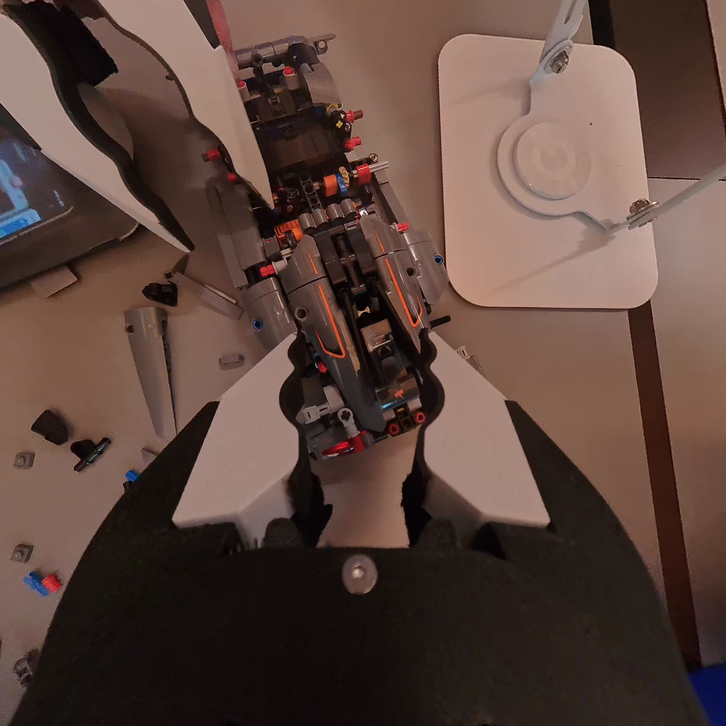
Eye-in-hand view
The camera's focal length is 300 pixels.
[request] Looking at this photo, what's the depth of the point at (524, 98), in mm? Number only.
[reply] 245
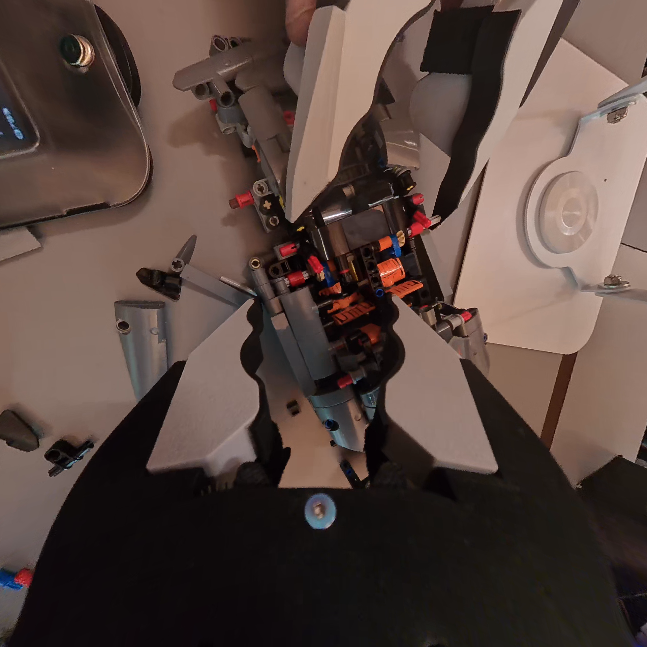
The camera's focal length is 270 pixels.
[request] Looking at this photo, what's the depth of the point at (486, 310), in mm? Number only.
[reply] 220
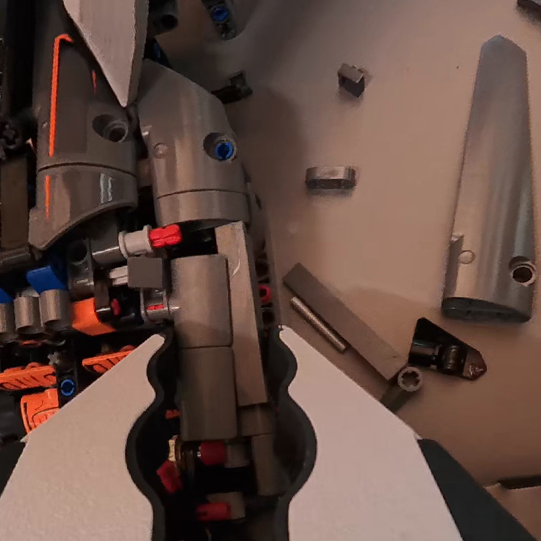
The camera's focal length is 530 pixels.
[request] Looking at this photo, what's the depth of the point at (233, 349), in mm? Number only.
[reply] 136
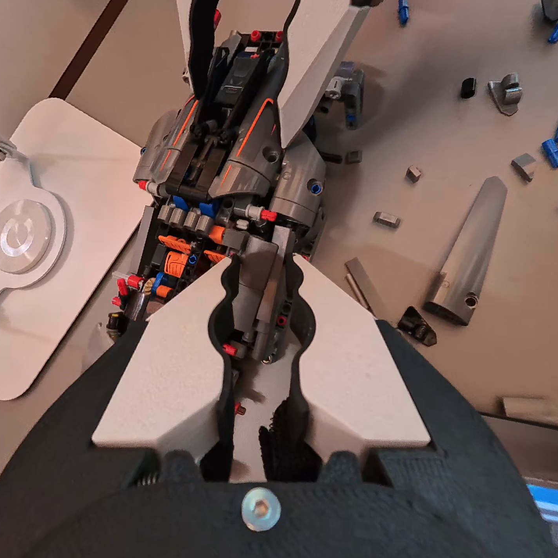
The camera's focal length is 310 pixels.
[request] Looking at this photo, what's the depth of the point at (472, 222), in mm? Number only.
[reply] 183
